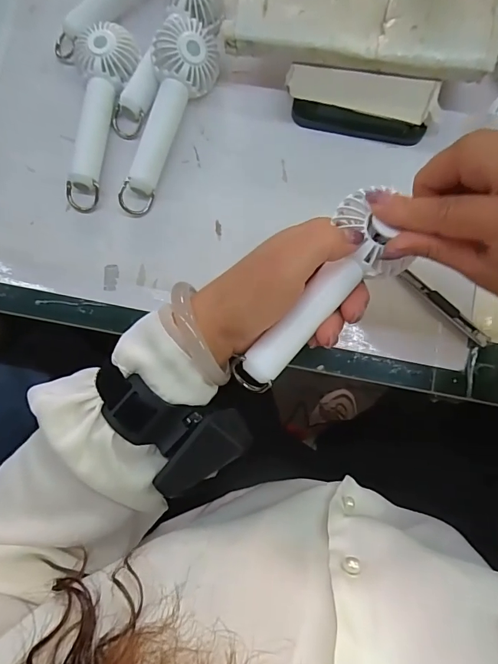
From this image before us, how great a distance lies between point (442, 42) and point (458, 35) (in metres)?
0.01

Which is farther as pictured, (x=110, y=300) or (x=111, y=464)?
(x=110, y=300)

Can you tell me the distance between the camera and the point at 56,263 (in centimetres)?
37.8

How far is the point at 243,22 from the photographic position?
336 mm

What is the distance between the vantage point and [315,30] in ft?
1.10

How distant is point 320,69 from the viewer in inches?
13.86

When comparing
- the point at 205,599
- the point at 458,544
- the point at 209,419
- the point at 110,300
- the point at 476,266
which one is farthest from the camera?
the point at 110,300

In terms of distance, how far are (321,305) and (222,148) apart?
201 millimetres

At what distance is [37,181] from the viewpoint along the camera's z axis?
1.260ft

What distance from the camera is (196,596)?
185mm

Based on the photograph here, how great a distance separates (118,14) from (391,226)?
33.9cm

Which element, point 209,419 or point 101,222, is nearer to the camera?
point 209,419

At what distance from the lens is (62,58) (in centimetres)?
39.4

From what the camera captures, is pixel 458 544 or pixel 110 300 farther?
pixel 110 300

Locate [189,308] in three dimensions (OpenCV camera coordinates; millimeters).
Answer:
(-36, -14, 251)

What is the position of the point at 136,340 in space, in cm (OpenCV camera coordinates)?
(-6.8, 0.5, 25.6)

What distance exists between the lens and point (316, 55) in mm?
340

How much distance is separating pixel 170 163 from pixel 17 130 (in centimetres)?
15.0

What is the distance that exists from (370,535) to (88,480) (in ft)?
0.56

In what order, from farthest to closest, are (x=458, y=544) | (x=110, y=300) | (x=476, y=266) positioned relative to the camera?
(x=110, y=300) → (x=458, y=544) → (x=476, y=266)

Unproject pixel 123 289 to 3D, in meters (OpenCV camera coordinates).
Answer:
(-0.110, -0.037, 0.370)

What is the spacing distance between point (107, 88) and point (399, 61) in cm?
24.6

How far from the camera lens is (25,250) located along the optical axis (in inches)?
15.04
